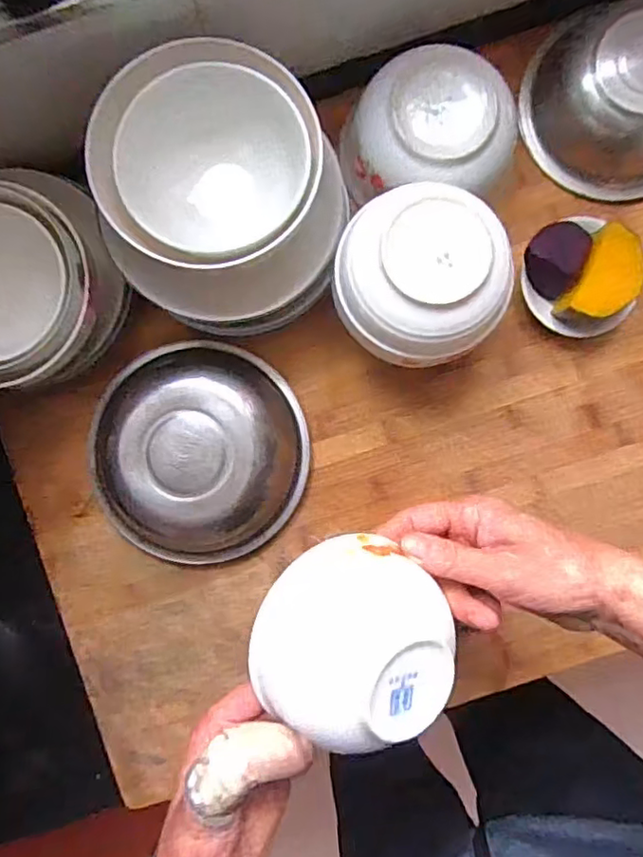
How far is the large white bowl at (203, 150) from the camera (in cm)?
41.1
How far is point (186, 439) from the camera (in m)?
0.461
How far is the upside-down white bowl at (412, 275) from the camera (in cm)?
41.3
